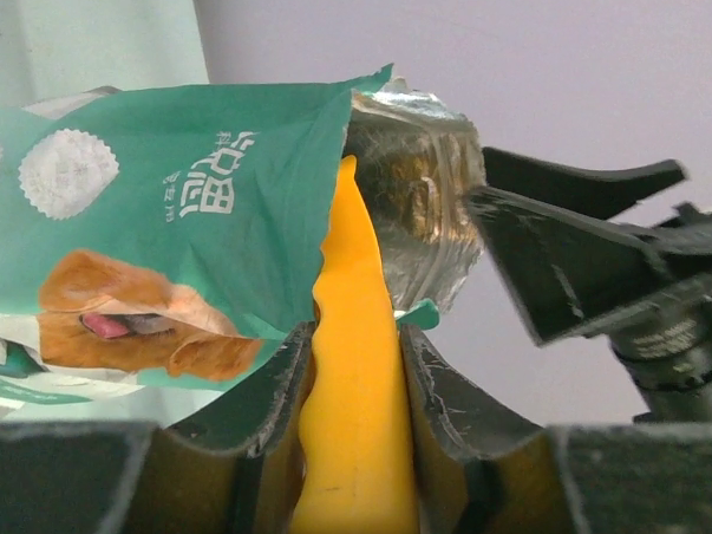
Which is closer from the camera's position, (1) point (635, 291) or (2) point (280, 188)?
(2) point (280, 188)

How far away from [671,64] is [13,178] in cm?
73.0

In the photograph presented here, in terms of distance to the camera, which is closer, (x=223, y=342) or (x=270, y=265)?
(x=270, y=265)

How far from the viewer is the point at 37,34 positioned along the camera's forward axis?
0.501m

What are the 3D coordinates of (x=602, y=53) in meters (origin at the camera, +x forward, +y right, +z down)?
(0.666, 0.328, -0.284)

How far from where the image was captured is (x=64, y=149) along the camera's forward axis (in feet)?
0.767

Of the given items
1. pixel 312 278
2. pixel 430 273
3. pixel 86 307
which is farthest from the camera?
pixel 430 273

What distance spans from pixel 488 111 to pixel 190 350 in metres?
0.595

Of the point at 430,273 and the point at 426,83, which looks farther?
the point at 426,83

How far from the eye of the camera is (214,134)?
21.6 cm

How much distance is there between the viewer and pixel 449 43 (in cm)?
72.7

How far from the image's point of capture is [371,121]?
218 mm

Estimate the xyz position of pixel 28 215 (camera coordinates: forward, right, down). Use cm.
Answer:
(22.7, -14.5, -2.3)

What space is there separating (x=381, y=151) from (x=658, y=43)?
612 mm

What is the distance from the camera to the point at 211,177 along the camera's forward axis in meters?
0.192

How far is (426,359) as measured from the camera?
11.2cm

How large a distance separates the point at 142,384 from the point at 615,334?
0.819ft

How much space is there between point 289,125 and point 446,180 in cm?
7.6

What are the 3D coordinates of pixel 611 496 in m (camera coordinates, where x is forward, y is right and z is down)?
(0.031, 0.016, 0.014)

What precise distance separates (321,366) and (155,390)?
0.508 metres

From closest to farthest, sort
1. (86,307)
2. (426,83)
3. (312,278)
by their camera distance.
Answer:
(312,278) < (86,307) < (426,83)

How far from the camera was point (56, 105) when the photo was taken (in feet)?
0.847

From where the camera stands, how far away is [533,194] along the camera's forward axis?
30.4 cm
